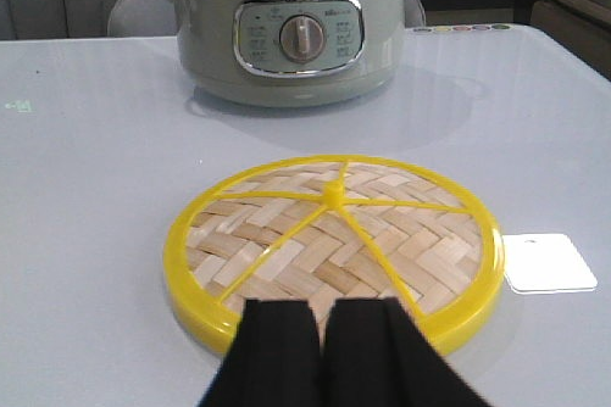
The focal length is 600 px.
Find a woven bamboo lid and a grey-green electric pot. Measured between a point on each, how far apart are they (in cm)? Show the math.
Woven bamboo lid: pixel (317, 229), depth ≈ 36.9 cm
Grey-green electric pot: pixel (288, 0), depth ≈ 53.4 cm
Gap in the image plane ≈ 19.2 cm
Depth gap = 53.4 - 36.9 = 16.5 cm
Distance = √(gap in the image plane² + depth gap²) = √(19.2² + 16.5²) = 25.3 cm
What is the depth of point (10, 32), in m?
1.478
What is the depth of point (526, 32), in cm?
84.2
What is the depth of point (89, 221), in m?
0.450
